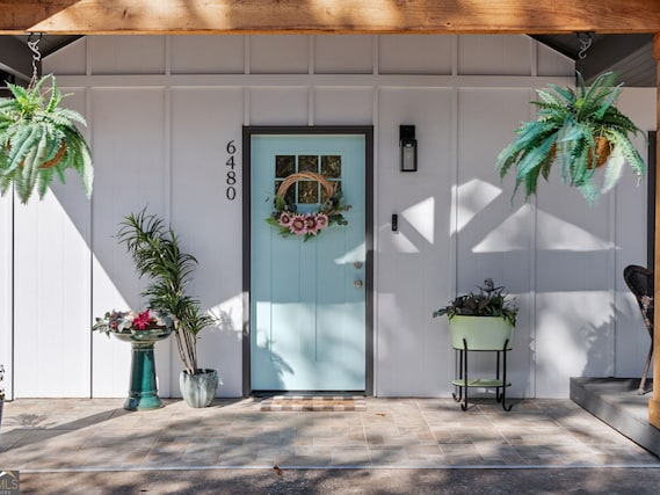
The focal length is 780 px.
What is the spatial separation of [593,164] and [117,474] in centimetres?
277

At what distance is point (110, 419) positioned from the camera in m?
5.13

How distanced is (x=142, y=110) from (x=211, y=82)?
56 cm

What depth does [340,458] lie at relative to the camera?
4.26 m

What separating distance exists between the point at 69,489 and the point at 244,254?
236 cm

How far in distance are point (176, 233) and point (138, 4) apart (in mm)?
2026

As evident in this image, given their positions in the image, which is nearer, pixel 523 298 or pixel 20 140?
pixel 20 140

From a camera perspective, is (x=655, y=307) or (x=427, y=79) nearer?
(x=655, y=307)

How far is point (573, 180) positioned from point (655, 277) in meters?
1.16

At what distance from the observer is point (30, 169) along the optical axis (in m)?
3.56

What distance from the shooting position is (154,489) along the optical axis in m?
3.75

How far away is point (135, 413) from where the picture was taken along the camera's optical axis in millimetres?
5306

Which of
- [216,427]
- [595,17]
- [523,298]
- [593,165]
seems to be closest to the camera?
[593,165]

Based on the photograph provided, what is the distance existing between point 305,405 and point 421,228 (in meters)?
1.53

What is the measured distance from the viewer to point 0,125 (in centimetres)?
365

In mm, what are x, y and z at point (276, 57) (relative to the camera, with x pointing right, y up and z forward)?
(-394, 1403, 5748)

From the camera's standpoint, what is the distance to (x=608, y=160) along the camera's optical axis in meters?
3.63

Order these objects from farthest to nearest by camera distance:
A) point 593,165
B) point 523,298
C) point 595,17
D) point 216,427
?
point 523,298, point 216,427, point 595,17, point 593,165

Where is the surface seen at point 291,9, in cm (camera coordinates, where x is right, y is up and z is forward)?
(-20, 125, 411)

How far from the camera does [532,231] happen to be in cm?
581

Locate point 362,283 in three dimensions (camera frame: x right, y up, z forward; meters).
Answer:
(0.24, -0.27, 5.78)

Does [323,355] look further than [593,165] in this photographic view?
Yes

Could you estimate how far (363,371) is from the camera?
582 centimetres
